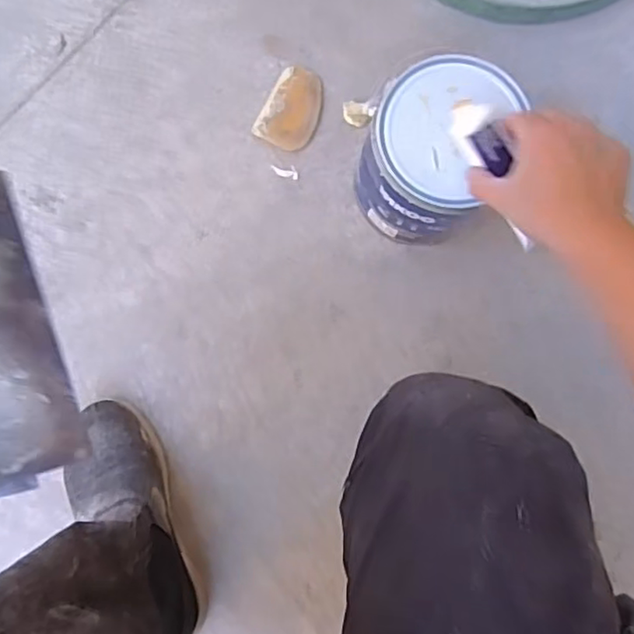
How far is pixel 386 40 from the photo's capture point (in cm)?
74.5

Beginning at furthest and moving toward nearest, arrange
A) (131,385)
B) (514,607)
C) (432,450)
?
(131,385) > (432,450) > (514,607)

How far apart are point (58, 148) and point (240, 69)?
0.235 meters

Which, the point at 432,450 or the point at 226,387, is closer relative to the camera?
the point at 432,450

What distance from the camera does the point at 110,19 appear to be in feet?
2.415

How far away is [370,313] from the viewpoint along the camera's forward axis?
0.712 m

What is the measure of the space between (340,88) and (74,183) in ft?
1.084

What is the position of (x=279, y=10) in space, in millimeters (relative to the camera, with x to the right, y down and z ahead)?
(-46, -369, 746)

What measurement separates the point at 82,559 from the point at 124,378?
0.281 metres

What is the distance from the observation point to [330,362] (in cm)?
70.7

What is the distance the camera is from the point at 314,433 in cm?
70.1

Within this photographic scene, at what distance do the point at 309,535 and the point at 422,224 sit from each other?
356mm

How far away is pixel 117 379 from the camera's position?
693 millimetres

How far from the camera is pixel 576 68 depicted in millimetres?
740

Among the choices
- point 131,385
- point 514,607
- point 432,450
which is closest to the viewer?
point 514,607

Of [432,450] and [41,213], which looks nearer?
[432,450]

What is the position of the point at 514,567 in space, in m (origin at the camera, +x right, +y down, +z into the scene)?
(0.127, 0.162, 0.414)

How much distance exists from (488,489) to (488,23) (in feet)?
1.792

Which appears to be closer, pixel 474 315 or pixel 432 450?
pixel 432 450

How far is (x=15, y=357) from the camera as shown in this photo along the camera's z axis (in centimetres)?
23.9

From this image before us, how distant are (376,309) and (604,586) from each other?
352 mm

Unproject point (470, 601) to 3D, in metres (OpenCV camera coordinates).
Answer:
(0.099, 0.185, 0.416)

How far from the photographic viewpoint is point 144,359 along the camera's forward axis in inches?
27.50
